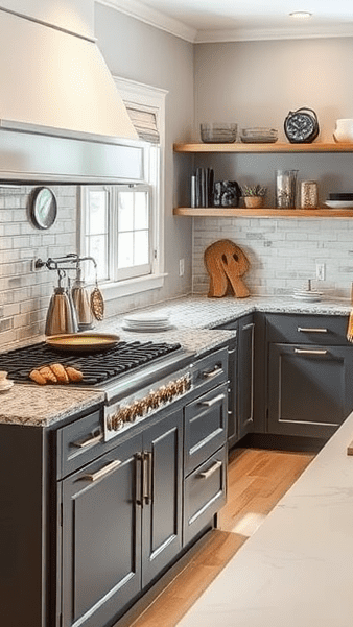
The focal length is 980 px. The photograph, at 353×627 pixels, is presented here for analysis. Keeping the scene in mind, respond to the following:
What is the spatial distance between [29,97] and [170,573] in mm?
2072

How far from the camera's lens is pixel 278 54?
6.37 meters

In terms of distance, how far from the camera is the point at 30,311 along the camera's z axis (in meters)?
4.49

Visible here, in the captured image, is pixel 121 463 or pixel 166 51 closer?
pixel 121 463

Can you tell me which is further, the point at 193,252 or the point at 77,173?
the point at 193,252

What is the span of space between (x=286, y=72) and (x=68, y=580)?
412cm

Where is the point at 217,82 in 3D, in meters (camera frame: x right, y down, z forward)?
(0.28, -1.55, 6.54)

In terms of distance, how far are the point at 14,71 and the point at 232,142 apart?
10.1 ft

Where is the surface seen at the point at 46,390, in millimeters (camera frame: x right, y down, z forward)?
(-439, 259, 3392)

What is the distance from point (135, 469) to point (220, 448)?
1093mm

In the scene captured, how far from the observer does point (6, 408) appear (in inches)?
123

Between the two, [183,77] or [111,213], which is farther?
[183,77]

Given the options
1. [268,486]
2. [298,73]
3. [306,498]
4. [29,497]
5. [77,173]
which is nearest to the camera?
[306,498]

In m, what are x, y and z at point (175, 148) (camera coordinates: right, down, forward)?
(0.00, -1.06, 6.27)

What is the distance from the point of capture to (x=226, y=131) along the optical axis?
6.31m

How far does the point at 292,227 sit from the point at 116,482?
3.29 meters

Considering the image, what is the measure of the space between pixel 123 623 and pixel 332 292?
3144mm

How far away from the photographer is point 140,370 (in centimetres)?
376

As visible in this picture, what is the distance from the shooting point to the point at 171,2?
541 centimetres

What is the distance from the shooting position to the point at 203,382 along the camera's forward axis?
4.40 meters

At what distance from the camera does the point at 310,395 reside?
590 cm

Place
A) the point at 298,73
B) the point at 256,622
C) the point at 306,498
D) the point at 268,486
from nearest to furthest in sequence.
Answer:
the point at 256,622
the point at 306,498
the point at 268,486
the point at 298,73

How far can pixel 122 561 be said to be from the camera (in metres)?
3.63
